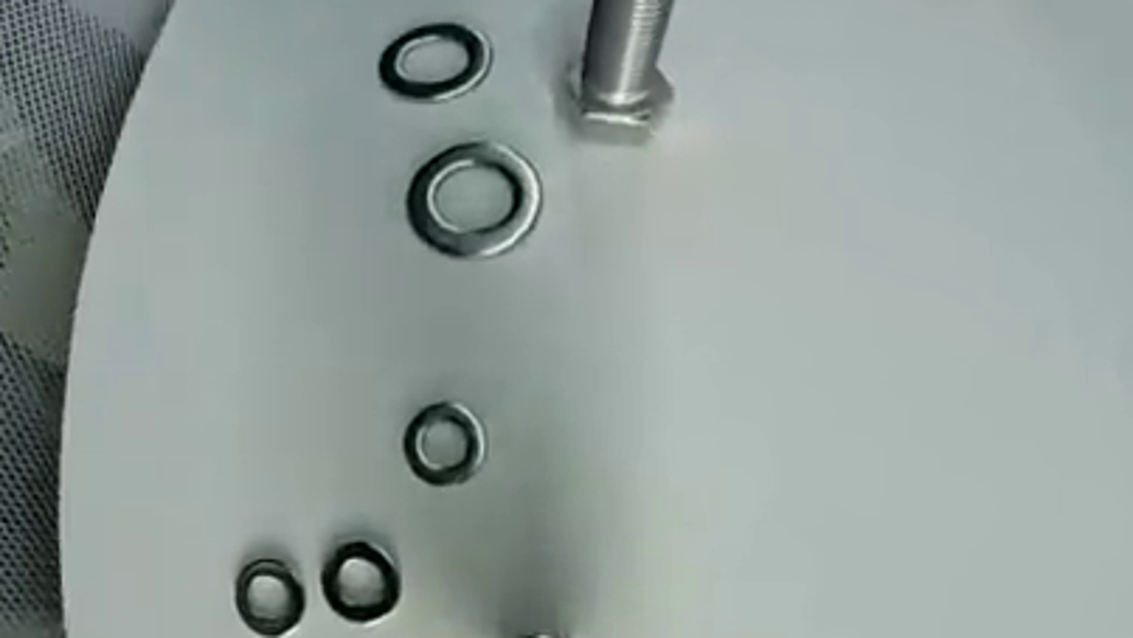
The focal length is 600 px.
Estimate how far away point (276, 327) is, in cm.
14.8
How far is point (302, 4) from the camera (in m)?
0.177
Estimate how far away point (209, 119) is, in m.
0.166
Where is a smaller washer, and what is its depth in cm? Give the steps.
Position in the image: (355, 552)
Edges: (331, 553), (389, 611)
Size in pixels = √((389 − 331)² + (611 − 553)²) = 82 px
Physical size ≈ 2.0 cm
Distance = focal length × physical size ÷ size in pixels = 600 × 2.0 ÷ 82 = 14.6 cm
